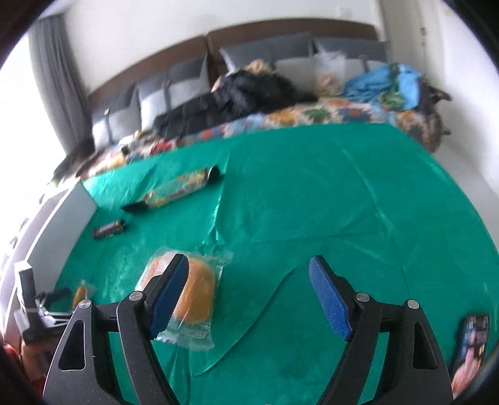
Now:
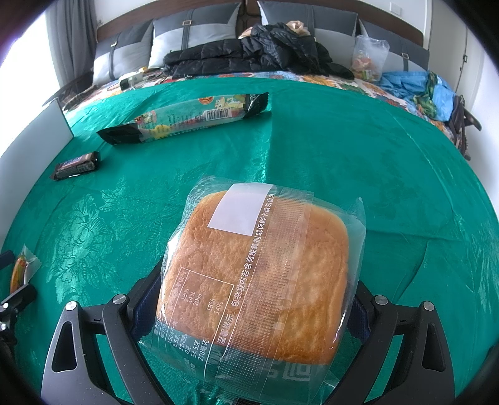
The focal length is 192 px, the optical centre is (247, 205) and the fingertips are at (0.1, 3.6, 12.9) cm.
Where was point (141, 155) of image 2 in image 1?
[151, 219]
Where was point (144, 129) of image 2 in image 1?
[149, 203]
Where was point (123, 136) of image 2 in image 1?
[137, 209]
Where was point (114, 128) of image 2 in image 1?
[131, 204]
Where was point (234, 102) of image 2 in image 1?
[199, 176]
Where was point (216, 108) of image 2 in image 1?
[189, 182]
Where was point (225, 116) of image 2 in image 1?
[195, 186]
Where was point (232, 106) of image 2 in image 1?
[198, 178]
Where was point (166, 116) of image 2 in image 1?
[161, 193]
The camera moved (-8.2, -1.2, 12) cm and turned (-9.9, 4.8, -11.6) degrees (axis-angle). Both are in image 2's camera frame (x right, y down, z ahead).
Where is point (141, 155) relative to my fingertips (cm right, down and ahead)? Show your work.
Same point in image 1: (151, 219)
Lens distortion: noticeable, but triangulation still works here
Corrected for the turn = (151, 219) rotated by (9.9, -4.8, 11.6) degrees = (131, 163)
Parallax in x = 131 − 141 = -10 px
Pixels from centre = 131 − 247 = -116 px
Depth = (focal length × move right − pixels from centre × move ahead) ÷ parallax = (192 × (-8.2) − (-116) × 12) ÷ (-10) = (-1574.4 − (-1392)) ÷ (-10) = -182.4 ÷ (-10) = 18.2 cm
Right of the camera ≈ -11.6 cm
Down from the camera ≈ -5.6 cm
Offset = (right, down, depth) − fingertips = (-11.6, -5.6, 18.2) − (0.1, 3.6, 12.9) = (-11.7, -9.2, 5.3) cm
Would closing now pinch that exact spot? no
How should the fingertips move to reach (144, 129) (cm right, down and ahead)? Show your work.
Same point in image 1: (149, 203)
Lens distortion: too large to triangulate
Depth by eye ≈ 18.5 cm
Right of the camera ≈ -11.9 cm
Down from the camera ≈ -8.8 cm
Offset = (right, down, depth) − fingertips = (-11.9, -8.8, 18.5) − (0.1, 3.6, 12.9) = (-12.0, -12.4, 5.6) cm
Would closing now pinch that exact spot? no
